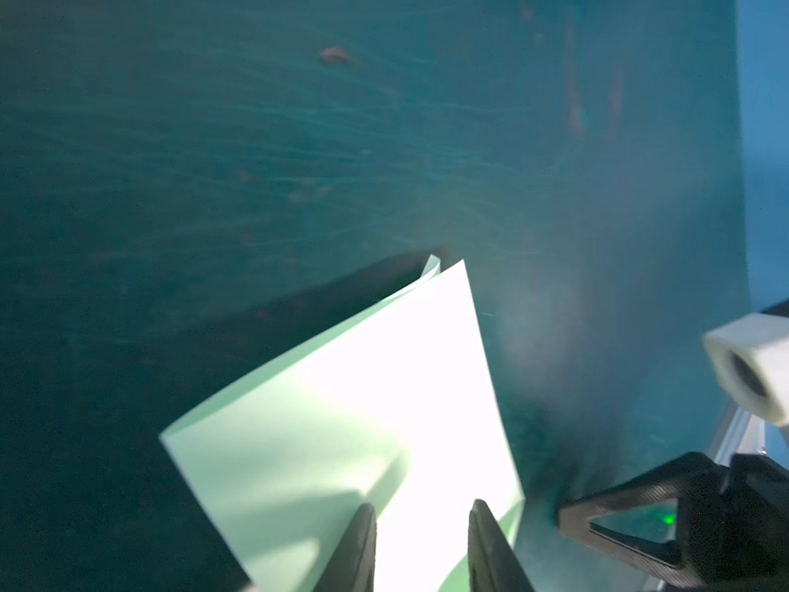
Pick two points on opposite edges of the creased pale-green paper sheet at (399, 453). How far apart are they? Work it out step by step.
Physical size ≈ 10.1 cm
Endpoints: (237, 557), (494, 394)
Apparent size = √((494 - 237)² + (557 - 394)²) = 304 px
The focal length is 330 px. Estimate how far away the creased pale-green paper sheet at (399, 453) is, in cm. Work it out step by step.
Distance = focal length · physical size / apparent size = 330 · 10.1 / 304 = 11.0 cm
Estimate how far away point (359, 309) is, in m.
0.106
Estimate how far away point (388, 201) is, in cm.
11.0
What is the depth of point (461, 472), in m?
0.134
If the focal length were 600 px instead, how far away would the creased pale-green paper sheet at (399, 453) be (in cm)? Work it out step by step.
Distance = focal length · physical size / apparent size = 600 · 10.1 / 304 = 19.9 cm
